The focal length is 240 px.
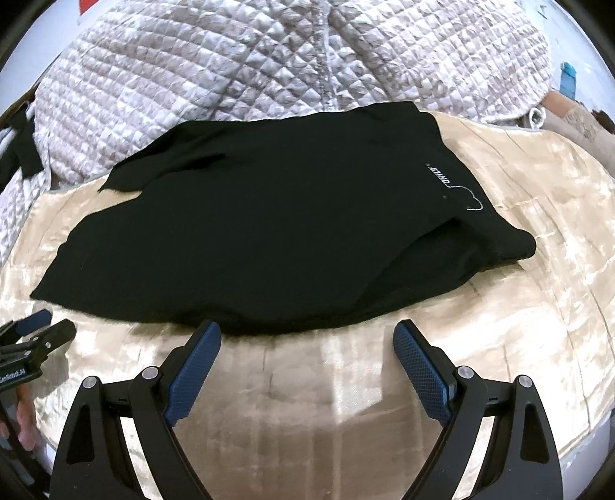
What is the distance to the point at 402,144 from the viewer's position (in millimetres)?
242

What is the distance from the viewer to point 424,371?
0.074m

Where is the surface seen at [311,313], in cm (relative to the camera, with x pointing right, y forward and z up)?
(0.2, 12.2, -3.3)

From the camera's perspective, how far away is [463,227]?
0.469ft

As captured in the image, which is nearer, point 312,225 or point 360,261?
point 360,261

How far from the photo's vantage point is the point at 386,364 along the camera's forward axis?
0.348 feet

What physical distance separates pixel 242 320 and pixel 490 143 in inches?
15.32

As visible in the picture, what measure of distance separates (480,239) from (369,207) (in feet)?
0.275

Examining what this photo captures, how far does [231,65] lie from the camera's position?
0.305 metres

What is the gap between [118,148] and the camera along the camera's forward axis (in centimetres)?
37.1

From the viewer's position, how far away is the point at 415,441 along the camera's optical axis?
7.6 cm

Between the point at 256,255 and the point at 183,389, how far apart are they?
0.341ft

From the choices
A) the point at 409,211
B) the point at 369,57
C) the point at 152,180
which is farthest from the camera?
the point at 369,57

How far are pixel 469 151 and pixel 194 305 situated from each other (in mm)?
329

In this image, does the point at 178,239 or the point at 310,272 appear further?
the point at 178,239

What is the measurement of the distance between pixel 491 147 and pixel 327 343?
34.2 centimetres

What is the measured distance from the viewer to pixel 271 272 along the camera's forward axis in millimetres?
146

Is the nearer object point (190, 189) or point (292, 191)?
point (292, 191)

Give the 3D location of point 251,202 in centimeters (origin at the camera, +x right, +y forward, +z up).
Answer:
(-4.8, 20.1, 4.1)

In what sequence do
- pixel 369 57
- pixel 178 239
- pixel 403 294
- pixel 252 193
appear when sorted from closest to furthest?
pixel 403 294, pixel 178 239, pixel 252 193, pixel 369 57

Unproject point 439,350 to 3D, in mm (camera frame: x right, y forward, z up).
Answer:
(53, 79, -40)

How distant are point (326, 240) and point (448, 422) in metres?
0.125

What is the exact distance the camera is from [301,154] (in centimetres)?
24.3
